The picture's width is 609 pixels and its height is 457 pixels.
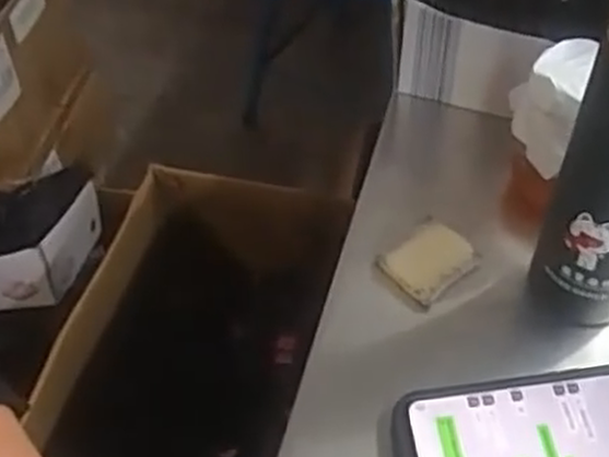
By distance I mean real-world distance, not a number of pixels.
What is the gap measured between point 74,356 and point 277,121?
30.63 inches

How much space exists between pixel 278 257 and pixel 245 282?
54 millimetres

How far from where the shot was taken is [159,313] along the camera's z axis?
1.018 m

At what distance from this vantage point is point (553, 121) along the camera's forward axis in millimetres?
492

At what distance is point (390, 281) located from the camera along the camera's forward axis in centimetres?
52.1

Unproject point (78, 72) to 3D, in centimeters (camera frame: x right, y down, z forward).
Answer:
(-36.1, -25.3, 134.6)

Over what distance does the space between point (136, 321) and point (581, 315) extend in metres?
0.644

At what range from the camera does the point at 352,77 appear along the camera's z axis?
156.4 cm

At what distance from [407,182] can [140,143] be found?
121.5 centimetres

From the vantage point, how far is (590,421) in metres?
0.448

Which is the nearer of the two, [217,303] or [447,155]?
[447,155]

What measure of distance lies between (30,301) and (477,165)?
2.219ft

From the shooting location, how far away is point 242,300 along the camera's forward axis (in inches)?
39.02

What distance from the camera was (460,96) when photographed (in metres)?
0.612

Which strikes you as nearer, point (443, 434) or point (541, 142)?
point (443, 434)

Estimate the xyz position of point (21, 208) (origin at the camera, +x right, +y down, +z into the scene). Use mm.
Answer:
(-365, -30, 1114)

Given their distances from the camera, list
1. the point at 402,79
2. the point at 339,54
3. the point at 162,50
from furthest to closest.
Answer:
the point at 162,50
the point at 339,54
the point at 402,79

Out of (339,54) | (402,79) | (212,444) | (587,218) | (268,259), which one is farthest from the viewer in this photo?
(339,54)

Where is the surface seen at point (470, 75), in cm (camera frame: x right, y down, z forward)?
(12.3, -11.2, 59.1)

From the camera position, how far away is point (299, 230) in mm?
936

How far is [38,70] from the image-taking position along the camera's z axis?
1289 millimetres

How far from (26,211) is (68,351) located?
0.192 metres

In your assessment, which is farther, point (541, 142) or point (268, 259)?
point (268, 259)
